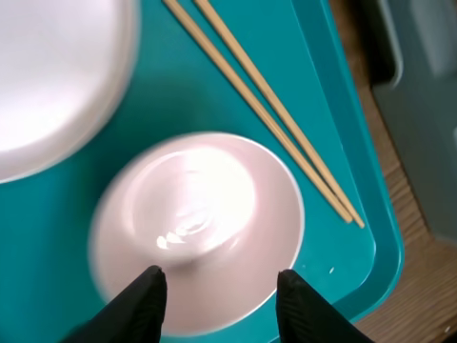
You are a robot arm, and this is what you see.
To get to the white bowl near (199, 215) in this view, which way must the teal tray near (7, 289) slide, left or right?
Options: left | right
Answer: right
The white bowl near (199, 215) won't move. To reach it, does the teal tray near (7, 289) go up or down in the image?
Options: down | up
Answer: up
